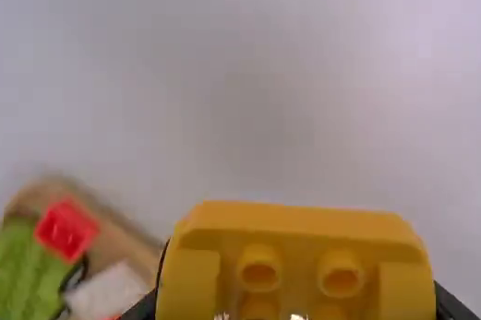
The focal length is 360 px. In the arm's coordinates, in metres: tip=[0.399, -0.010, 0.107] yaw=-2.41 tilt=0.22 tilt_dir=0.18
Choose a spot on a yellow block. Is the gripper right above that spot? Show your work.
Yellow block: at (294, 310)
Going straight down, the gripper lands at: (294, 295)
Offset right in the picture ≈ 0.003 m
Offset up in the picture ≈ 0.011 m (measured in the arm's xy plane; from this camera angle, the point appears below the landing spot)
Picture right, in the arm's axes = (cos(yaw), sin(yaw)) = (cos(-2.41), sin(-2.41)) = (-0.744, -0.668)
Picture up, in the arm's axes = (-sin(yaw), cos(yaw)) = (0.668, -0.744)
Move = offset right × picture right + offset up × picture up = 0.003 × (-0.744, -0.668) + 0.011 × (0.668, -0.744) = (0.005, -0.010) m
New position = tip + move = (0.399, -0.010) + (0.005, -0.010) = (0.404, -0.020) m
Length of the move = √(0.005² + (-0.010)²) = 0.011 m
Lined up (within 0.02 m)? 0.011 < 0.02, so yes
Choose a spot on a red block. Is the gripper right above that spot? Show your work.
Red block: at (67, 229)
Going straight down, the gripper lands at: (294, 295)
Offset right in the picture ≈ -0.175 m
Offset up in the picture ≈ -0.057 m (measured in the arm's xy plane; from this camera angle, the point appears above the landing spot)
Picture right, in the arm's axes = (cos(yaw), sin(yaw)) = (cos(-2.41), sin(-2.41)) = (-0.744, -0.668)
Picture up, in the arm's axes = (-sin(yaw), cos(yaw)) = (0.668, -0.744)
Move = offset right × picture right + offset up × picture up = -0.175 × (-0.744, -0.668) + (-0.057) × (0.668, -0.744) = (0.092, 0.159) m
New position = tip + move = (0.399, -0.010) + (0.092, 0.159) = (0.491, 0.149) m
Length of the move = √(0.092² + 0.159²) = 0.184 m
Lined up (within 0.02 m)? 0.184 ≥ 0.02, so no
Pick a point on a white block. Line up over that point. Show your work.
White block: at (110, 294)
Going straight down, the gripper lands at: (294, 295)
Offset right in the picture ≈ -0.162 m
Offset up in the picture ≈ -0.118 m
Picture right, in the arm's axes = (cos(yaw), sin(yaw)) = (cos(-2.41), sin(-2.41)) = (-0.744, -0.668)
Picture up, in the arm's axes = (-sin(yaw), cos(yaw)) = (0.668, -0.744)
Move = offset right × picture right + offset up × picture up = -0.162 × (-0.744, -0.668) + (-0.118) × (0.668, -0.744) = (0.042, 0.196) m
New position = tip + move = (0.399, -0.010) + (0.042, 0.196) = (0.441, 0.186) m
Length of the move = √(0.042² + 0.196²) = 0.200 m
Already lined up (within 0.02 m)? 0.200 ≥ 0.02, so no
